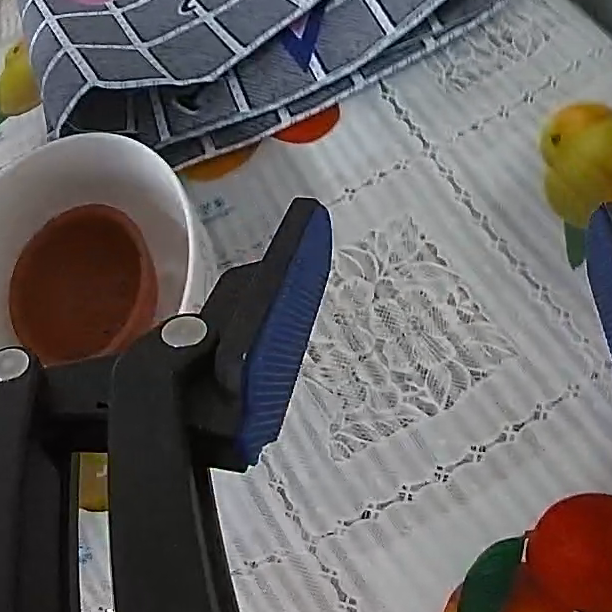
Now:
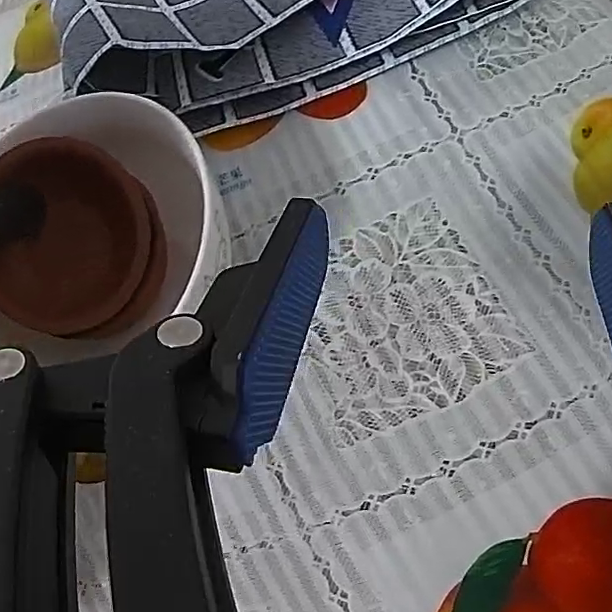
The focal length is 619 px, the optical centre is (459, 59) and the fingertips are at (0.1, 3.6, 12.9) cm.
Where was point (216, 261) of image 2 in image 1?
[208, 280]
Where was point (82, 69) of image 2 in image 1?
[63, 111]
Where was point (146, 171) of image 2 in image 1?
[131, 207]
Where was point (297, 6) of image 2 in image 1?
[266, 35]
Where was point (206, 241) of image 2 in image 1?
[193, 270]
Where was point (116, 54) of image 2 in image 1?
[95, 94]
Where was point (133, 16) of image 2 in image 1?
[108, 56]
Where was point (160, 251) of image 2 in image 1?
[149, 285]
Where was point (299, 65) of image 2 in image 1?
[272, 93]
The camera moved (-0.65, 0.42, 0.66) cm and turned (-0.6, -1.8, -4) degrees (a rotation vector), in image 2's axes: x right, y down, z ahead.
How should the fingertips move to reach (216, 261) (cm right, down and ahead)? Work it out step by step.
Same point in image 1: (208, 280)
Lens distortion: too large to triangulate
Estimated depth ≈ 17.5 cm
Right of the camera ≈ -7.6 cm
Down from the camera ≈ 6.3 cm
From the fingertips = (right, down, depth) - fingertips = (-7.6, 6.3, 17.5) - (0.1, 3.6, 12.9) = (-7.7, 2.7, 4.6) cm
Between the fingers? no
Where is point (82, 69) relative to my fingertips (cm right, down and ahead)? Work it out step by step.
Same point in image 1: (63, 111)
Lens distortion: too large to triangulate
Estimated depth ≈ 21.5 cm
Right of the camera ≈ -15.1 cm
Down from the camera ≈ 0.4 cm
From the fingertips = (right, down, depth) - fingertips = (-15.1, 0.4, 21.5) - (0.1, 3.6, 12.9) = (-15.2, -3.2, 8.6) cm
Between the fingers? no
